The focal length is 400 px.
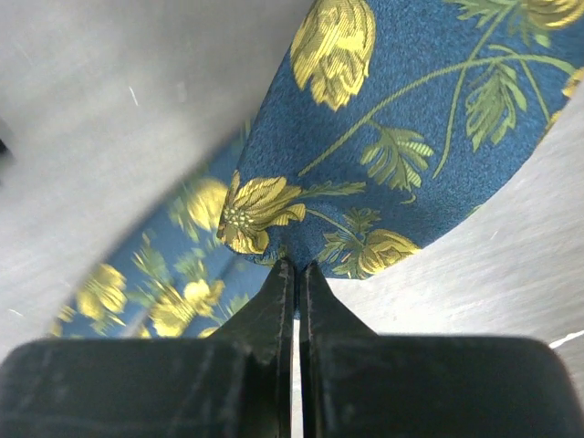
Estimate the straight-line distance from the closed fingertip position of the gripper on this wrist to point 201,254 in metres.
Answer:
0.085

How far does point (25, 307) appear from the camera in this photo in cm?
24.5

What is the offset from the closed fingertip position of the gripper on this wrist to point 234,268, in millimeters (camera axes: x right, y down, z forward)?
(-34, 8, 70)

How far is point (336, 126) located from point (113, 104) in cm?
11.0

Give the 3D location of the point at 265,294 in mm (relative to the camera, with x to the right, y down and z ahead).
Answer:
(-7, 21, 108)

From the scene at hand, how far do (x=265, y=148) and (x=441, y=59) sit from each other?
6.7cm

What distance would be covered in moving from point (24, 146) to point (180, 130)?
7.8cm

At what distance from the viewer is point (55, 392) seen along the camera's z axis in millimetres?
31

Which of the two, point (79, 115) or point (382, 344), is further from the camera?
point (79, 115)

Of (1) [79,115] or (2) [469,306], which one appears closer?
(1) [79,115]

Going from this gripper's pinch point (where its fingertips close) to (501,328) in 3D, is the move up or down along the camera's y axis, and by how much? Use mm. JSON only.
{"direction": "down", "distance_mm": 47}

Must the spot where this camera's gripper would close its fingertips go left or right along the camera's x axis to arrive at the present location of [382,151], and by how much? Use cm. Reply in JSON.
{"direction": "right", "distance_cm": 2.9}

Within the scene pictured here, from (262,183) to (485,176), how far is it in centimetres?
8.2

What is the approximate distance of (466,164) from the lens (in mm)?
141

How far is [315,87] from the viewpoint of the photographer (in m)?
0.131

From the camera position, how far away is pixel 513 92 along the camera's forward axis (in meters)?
0.138

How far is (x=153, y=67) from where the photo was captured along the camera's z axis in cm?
17.3

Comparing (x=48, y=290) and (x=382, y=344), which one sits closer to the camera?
(x=382, y=344)

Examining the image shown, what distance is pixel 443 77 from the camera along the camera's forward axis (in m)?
0.134

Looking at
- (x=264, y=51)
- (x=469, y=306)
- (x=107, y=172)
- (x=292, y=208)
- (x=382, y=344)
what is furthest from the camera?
(x=469, y=306)

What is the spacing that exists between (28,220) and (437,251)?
220 mm

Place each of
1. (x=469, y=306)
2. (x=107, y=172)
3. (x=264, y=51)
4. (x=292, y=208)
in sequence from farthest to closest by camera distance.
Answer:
(x=469, y=306), (x=107, y=172), (x=264, y=51), (x=292, y=208)

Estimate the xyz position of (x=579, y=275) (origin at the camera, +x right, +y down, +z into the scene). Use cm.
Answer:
(16.0, 3.1, 21.1)

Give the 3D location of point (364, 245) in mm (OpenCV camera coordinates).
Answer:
(26, 10, 142)

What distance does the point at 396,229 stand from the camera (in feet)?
0.469

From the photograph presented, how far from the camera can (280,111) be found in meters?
0.131

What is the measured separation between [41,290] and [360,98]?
218 millimetres
